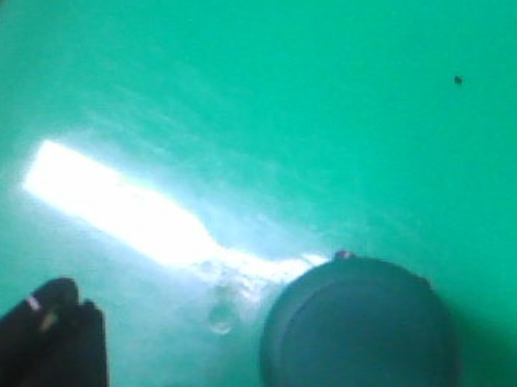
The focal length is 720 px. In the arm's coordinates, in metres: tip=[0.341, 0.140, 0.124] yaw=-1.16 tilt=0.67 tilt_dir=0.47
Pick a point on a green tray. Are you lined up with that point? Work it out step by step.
Green tray: at (180, 47)
Spot straight below the gripper: (328, 331)
Gap right in the picture: about -0.049 m
Gap up in the picture: about 0.095 m
Picture right, in the arm's axes = (cos(yaw), sin(yaw)) = (cos(-1.16), sin(-1.16)) = (0.399, -0.917)
Picture up, in the arm's axes = (-sin(yaw), cos(yaw)) = (0.917, 0.399)
Move = gap right * picture right + gap up * picture up = -0.049 * (0.399, -0.917) + 0.095 * (0.917, 0.399) = (0.068, 0.083) m
Target = tip + move = (0.341, 0.140) + (0.068, 0.083) = (0.409, 0.223) m
Length of the move = sqrt(0.068^2 + 0.083^2) = 0.107 m
Lined up (within 0.02 m)? 0.107 >= 0.02, so no
